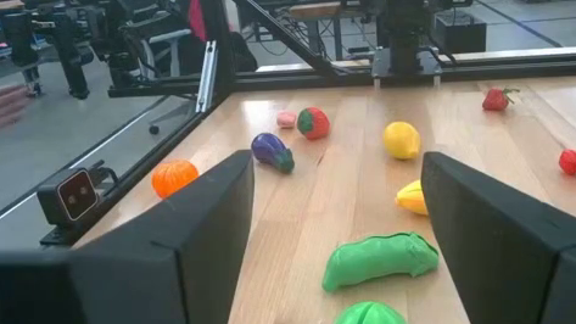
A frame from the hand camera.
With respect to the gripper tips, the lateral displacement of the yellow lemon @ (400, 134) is 4.0 in right.
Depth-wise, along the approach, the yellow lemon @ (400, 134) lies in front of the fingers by 13.1 in.
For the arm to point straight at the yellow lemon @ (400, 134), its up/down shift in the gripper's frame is 5.5 in down.
